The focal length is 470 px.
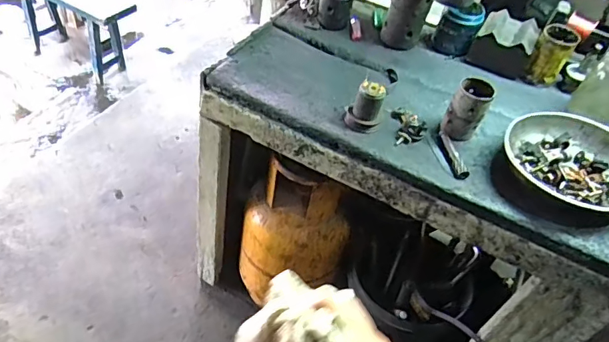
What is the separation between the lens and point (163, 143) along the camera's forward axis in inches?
78.64

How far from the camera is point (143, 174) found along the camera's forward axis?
6.116ft

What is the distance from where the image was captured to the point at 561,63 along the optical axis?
1.114 meters

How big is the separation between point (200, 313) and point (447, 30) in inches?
42.57

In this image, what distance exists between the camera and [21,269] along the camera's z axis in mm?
1507

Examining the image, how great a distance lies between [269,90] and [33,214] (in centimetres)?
117.7

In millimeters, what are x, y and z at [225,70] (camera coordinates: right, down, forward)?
(-177, -218, 1032)

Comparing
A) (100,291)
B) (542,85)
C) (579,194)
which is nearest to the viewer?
(579,194)

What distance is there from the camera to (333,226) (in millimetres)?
1215

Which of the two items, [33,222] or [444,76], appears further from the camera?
[33,222]

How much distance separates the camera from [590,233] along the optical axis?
2.796ft

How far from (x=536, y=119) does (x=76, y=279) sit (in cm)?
142.8

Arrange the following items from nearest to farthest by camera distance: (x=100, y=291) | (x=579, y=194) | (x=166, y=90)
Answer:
(x=579, y=194) → (x=100, y=291) → (x=166, y=90)

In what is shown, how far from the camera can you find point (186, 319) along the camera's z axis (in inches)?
57.28

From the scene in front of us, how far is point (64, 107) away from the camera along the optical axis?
2.474 meters

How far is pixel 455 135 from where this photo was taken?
3.230 ft

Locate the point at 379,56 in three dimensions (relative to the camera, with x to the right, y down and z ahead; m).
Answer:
(0.172, -0.269, 1.159)

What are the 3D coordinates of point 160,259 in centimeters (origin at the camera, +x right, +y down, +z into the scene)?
(-51.8, 31.9, 162.5)

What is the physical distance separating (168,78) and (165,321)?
135.4 centimetres

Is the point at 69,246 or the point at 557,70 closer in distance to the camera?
the point at 557,70

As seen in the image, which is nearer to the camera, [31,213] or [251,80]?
[251,80]

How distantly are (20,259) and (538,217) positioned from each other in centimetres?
155.9

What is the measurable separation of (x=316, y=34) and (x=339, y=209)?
450 mm
